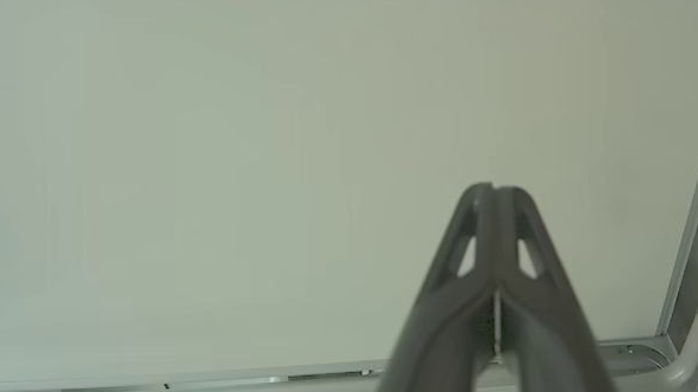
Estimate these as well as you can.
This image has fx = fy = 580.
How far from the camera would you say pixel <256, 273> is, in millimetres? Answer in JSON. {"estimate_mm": 915}
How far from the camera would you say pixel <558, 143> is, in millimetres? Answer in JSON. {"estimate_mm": 754}
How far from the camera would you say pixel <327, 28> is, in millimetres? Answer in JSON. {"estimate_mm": 696}
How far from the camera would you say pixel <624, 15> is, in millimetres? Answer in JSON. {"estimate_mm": 640}
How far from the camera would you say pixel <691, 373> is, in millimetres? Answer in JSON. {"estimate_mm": 806}
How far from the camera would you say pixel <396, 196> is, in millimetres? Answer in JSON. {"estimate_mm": 825}
